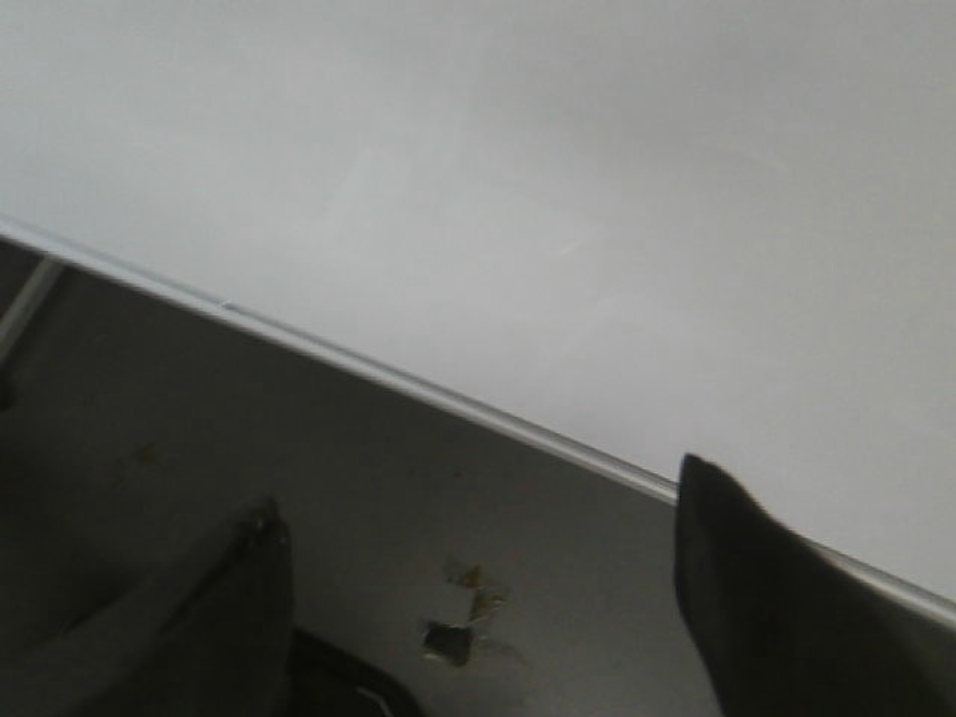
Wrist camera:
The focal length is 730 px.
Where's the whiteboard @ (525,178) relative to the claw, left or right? right
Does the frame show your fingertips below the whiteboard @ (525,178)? yes
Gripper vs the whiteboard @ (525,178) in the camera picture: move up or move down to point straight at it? up
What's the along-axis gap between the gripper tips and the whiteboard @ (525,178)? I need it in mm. 248 mm
